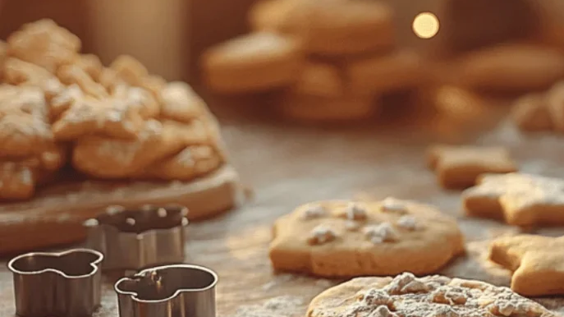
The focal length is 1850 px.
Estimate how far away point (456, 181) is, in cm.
80.9
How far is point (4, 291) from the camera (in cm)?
67.4
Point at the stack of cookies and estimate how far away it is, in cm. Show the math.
Location: (316, 53)
Opposite edges: (205, 52), (420, 58)
Span in the image = sqrt((420 - 205)^2 + (58 - 52)^2) = 215 px
Real span ≈ 10.8 cm
Depth = focal length * real span / span in the image = 1850 * 10.8 / 215 = 92.9 cm
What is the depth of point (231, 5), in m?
1.014
